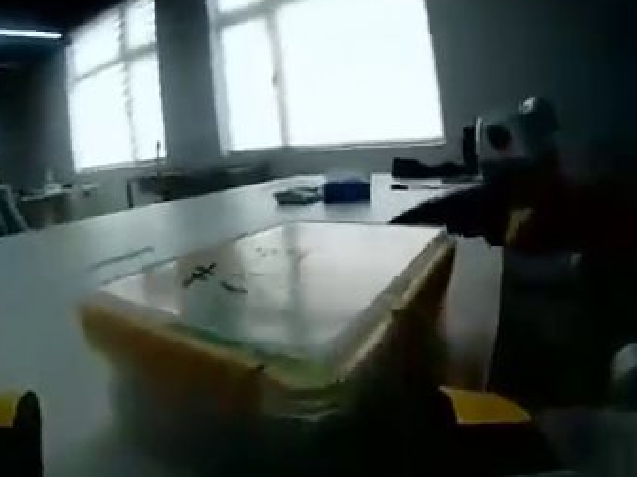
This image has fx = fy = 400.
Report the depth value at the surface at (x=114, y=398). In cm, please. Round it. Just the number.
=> 24
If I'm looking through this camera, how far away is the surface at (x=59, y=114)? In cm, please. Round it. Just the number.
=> 373
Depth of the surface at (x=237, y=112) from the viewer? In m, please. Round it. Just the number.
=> 2.85
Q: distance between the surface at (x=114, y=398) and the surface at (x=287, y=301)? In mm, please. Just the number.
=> 158
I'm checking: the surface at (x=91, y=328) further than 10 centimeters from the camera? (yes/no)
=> Yes
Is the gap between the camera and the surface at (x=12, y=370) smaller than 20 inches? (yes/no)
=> Yes
